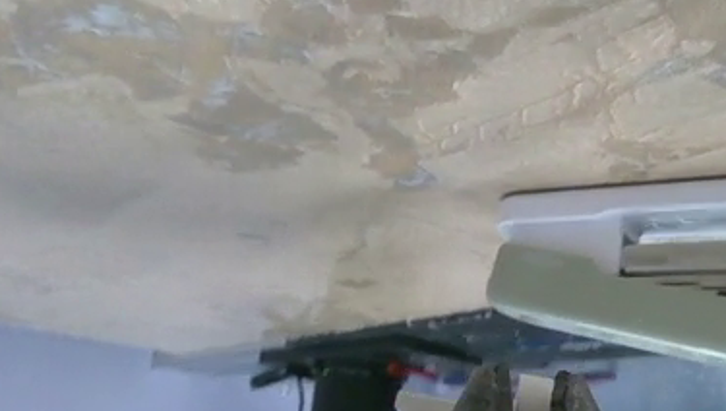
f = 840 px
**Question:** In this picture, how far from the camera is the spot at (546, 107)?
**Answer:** 204 mm

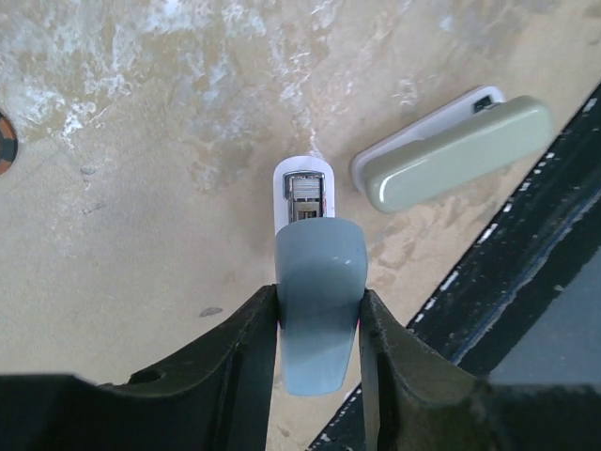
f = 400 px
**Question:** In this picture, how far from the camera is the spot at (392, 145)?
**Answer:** 234 mm

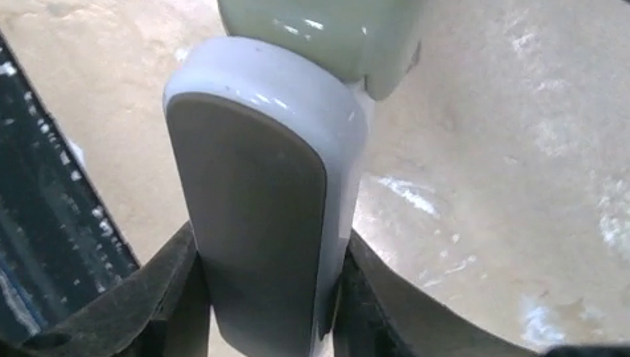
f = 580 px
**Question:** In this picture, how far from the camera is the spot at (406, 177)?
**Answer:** 211 mm

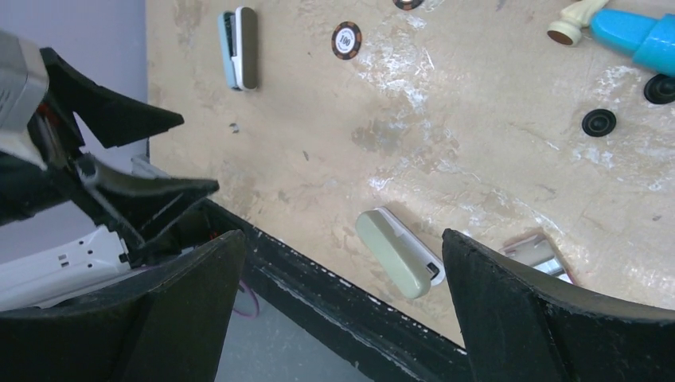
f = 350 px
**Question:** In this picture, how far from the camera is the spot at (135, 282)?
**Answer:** 90 mm

